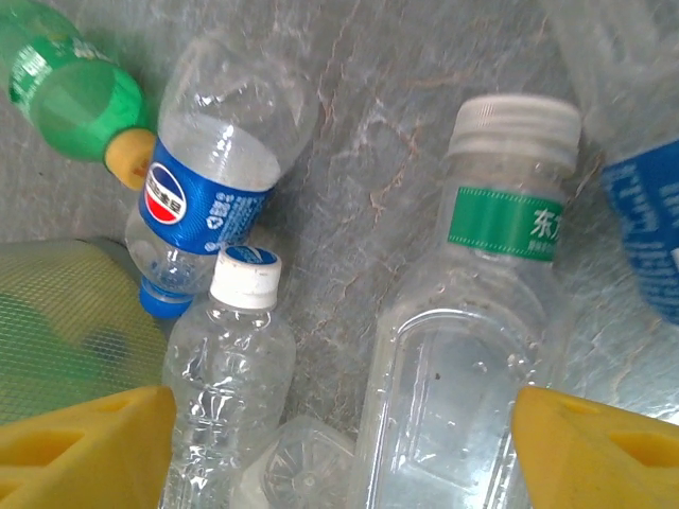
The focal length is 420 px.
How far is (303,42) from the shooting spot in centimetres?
20.1

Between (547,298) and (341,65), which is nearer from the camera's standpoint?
(547,298)

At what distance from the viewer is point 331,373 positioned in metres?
0.220

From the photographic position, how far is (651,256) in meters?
0.104

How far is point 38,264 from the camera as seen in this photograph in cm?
24.0

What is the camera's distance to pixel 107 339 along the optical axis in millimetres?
232

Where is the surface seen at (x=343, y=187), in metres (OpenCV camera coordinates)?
(0.000, -0.031, 0.201)

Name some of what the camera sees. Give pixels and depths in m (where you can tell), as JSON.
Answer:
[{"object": "green bottle", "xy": [74, 97], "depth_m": 0.220}, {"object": "Pepsi bottle", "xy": [202, 180], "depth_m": 0.171}, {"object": "clear white-capped bottle", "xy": [228, 382]}, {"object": "clear green-labelled bottle", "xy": [477, 350]}]

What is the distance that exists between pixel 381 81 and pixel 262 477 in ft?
0.616

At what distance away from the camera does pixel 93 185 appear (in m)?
0.307

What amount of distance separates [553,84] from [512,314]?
0.088 m

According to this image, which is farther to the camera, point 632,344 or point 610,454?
point 632,344

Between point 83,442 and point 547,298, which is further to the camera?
point 547,298

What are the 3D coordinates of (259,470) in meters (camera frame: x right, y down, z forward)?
(-0.039, 0.102, 0.191)

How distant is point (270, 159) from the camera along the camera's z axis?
0.574ft

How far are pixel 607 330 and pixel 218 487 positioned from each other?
0.603ft

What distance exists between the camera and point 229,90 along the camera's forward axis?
15.7 centimetres

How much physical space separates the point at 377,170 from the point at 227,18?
4.84 inches
